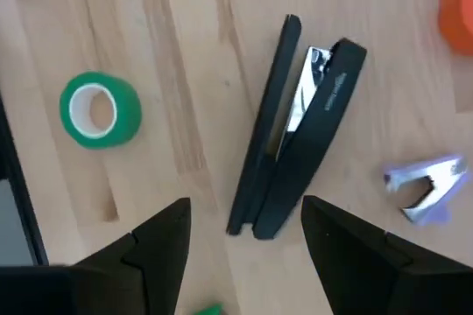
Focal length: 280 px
(1) Which direction, left or right, must x grow across the image so that the orange tape roll gets a smaller x than the black stapler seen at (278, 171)?
A. right
B. left
Solution: B
(2) If the photo is rotated 180 degrees, on which side of the orange tape roll does the black stapler appear, right or left?
A. left
B. right
Solution: B
